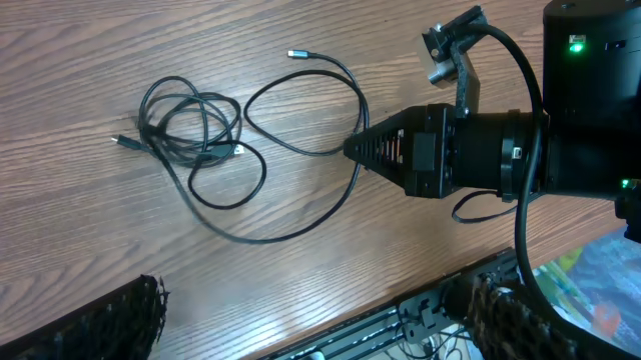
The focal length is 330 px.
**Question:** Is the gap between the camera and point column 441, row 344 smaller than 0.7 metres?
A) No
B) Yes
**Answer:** B

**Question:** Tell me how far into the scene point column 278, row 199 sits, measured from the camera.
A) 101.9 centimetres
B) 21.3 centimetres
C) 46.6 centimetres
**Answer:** C

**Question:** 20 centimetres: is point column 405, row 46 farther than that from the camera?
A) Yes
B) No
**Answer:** A

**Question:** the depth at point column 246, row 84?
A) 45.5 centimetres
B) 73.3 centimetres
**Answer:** A

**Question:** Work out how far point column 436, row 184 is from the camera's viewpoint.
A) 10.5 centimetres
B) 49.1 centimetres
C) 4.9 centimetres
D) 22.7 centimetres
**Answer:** D

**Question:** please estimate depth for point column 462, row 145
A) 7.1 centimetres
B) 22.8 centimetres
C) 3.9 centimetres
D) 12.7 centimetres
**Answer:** B

